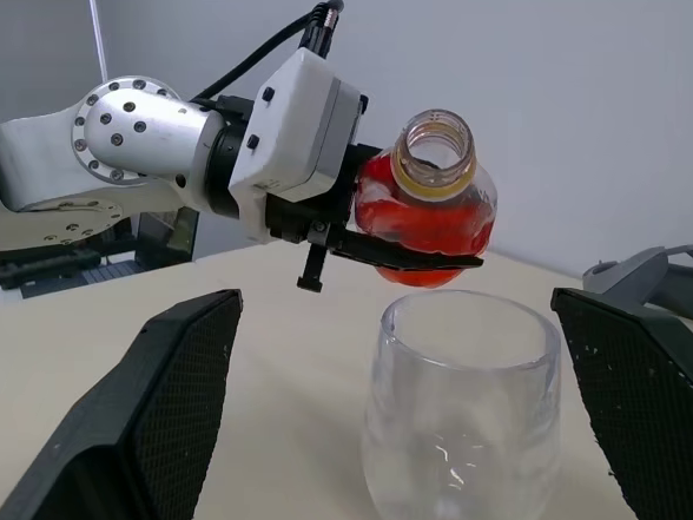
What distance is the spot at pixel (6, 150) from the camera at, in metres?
The camera is 0.221 m from the spot at pixel (6, 150).
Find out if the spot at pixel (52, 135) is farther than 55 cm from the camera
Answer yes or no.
No.
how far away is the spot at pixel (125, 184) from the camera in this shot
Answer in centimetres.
The depth is 22.9 cm.
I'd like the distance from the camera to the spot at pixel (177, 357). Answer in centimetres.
It's roughly 6.9 cm from the lens.
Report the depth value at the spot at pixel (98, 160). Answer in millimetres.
Roughly 227 mm.
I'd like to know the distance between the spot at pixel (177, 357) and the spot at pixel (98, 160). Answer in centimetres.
Somewhere around 19.6 cm.
